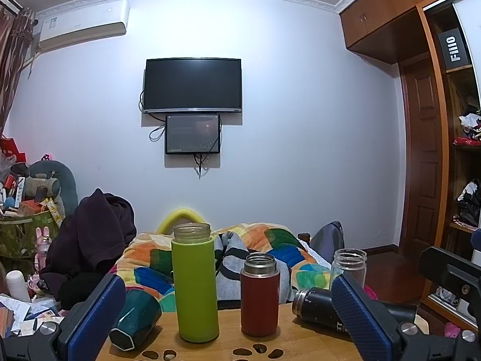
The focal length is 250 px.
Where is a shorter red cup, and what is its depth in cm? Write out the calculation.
Pixel: (259, 295)
Edge pixels: (240, 295), (279, 295)
Size in the image = 279 - 240 = 39 px
Real size ≈ 5.9 cm
Distance from the camera = focal length * real size / size in the image = 250 * 5.9 / 39 = 37.8 cm
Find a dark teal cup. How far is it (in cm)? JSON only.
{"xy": [135, 319], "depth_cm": 31.2}
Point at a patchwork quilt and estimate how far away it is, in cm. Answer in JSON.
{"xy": [273, 237], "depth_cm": 107.3}
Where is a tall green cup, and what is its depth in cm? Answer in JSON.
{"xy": [195, 287], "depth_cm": 33.6}
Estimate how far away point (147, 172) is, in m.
1.816
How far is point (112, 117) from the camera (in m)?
1.701
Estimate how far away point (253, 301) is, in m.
0.349
